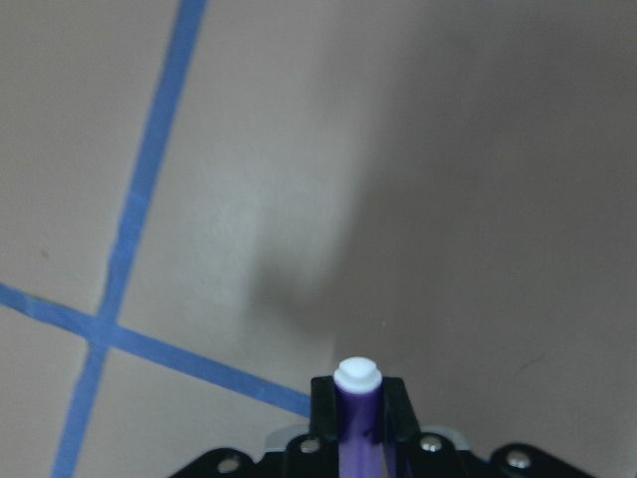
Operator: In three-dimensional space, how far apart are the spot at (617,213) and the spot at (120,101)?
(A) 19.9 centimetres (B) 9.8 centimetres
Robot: (A) 19.9 centimetres
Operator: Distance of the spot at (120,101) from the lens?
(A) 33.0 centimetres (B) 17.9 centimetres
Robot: (B) 17.9 centimetres
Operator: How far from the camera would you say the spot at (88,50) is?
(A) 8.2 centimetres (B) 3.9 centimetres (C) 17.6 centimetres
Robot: (C) 17.6 centimetres
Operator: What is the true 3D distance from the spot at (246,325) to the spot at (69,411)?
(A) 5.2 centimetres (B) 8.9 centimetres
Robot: (B) 8.9 centimetres
